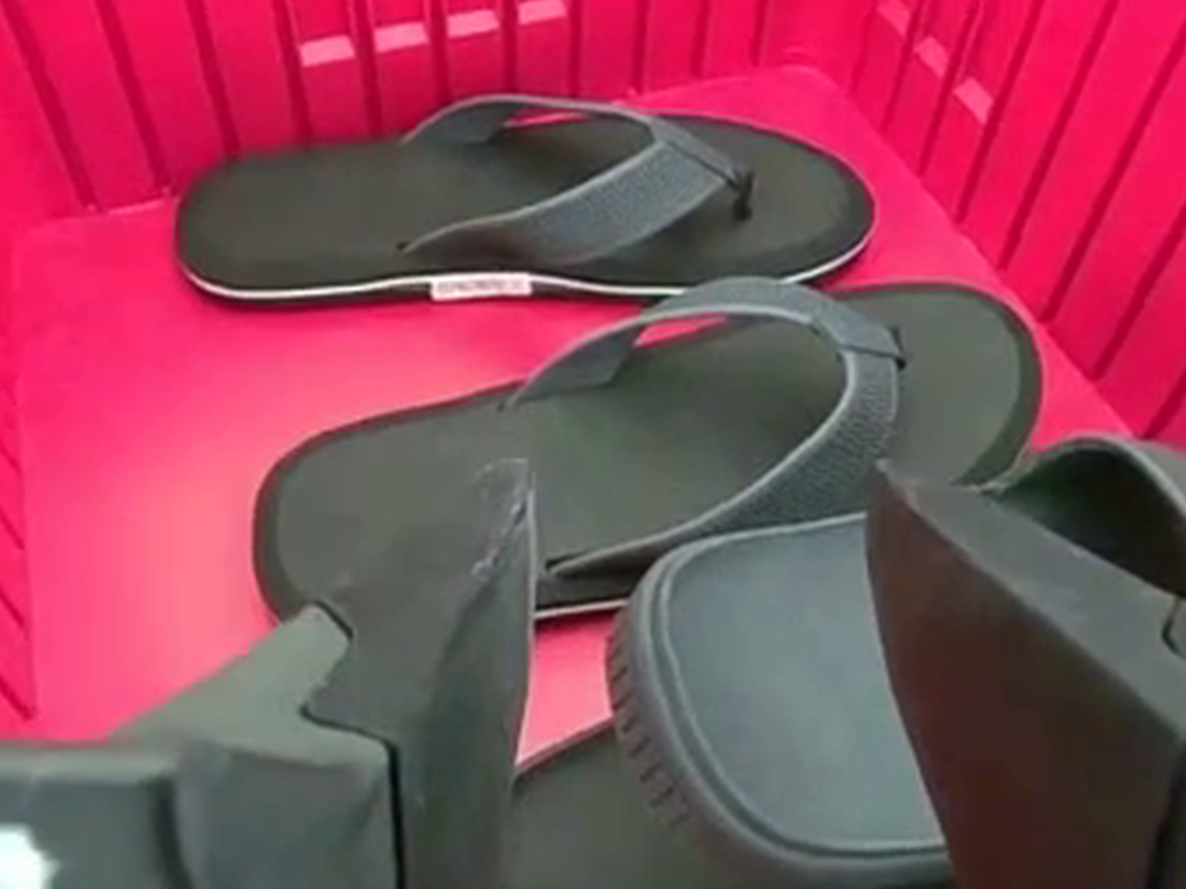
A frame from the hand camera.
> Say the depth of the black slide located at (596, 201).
427 millimetres or so.
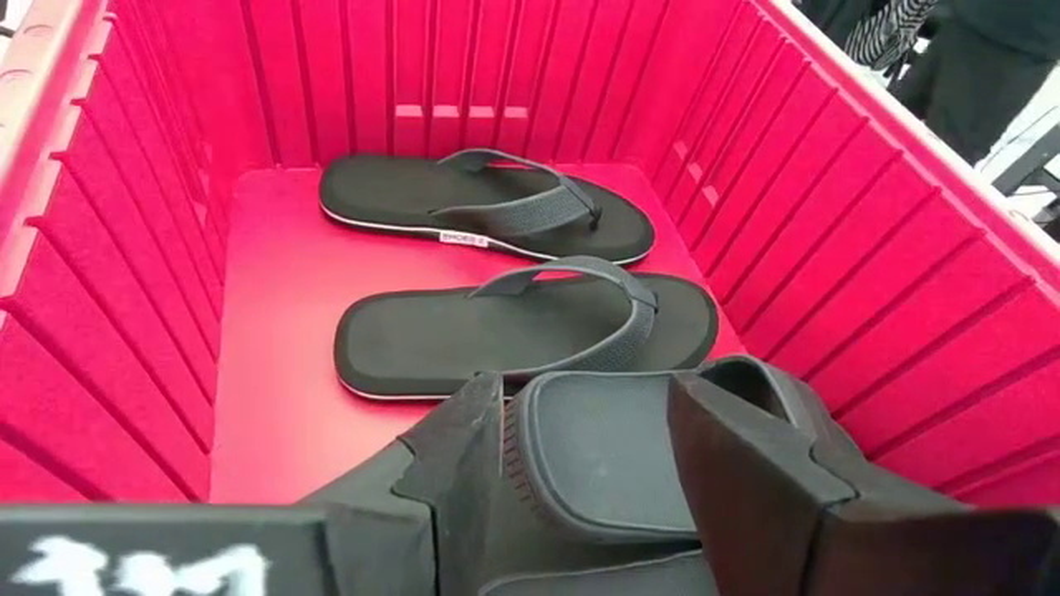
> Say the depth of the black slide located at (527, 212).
420 millimetres or so.
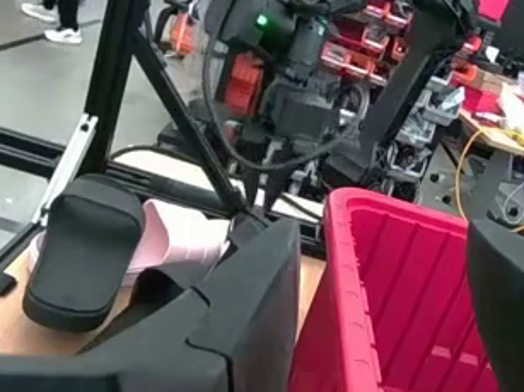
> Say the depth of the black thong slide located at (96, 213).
578 millimetres or so.
